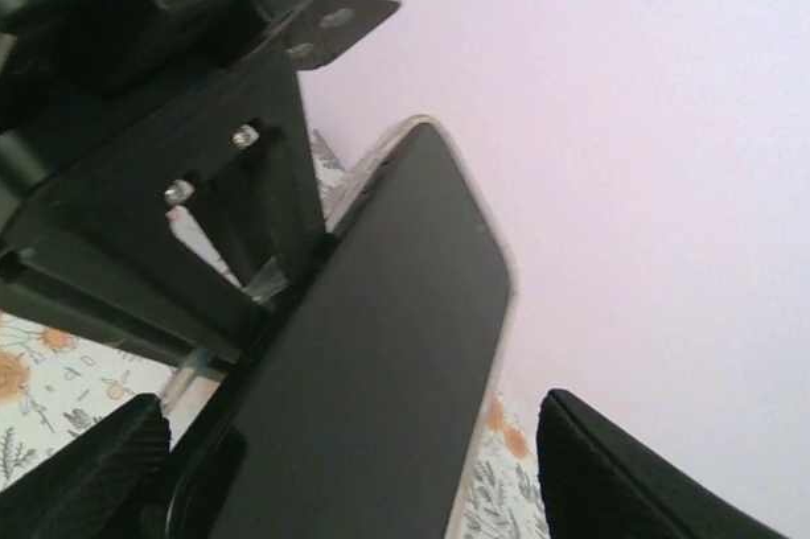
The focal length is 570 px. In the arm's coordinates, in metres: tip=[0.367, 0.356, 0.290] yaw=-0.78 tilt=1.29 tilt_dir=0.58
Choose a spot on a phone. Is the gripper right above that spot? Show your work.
Phone: at (327, 447)
Where the gripper would land: (310, 457)
Offset right in the image ≈ 0.004 m
Offset up in the image ≈ 0.004 m
Image right, in the arm's axes = (cos(yaw), sin(yaw)) = (cos(-0.78), sin(-0.78)) = (0.711, -0.703)
Image up, in the arm's axes = (-sin(yaw), cos(yaw)) = (0.703, 0.711)
Move = offset right × image right + offset up × image up = 0.004 × (0.711, -0.703) + 0.004 × (0.703, 0.711) = (0.006, 0.000) m
Goal = tip + move = (0.367, 0.356) + (0.006, 0.000) = (0.373, 0.356) m
Distance to move = √(0.006² + 0.000²) = 0.006 m
Lined up (within 0.02 m)? 0.006 < 0.02, so yes
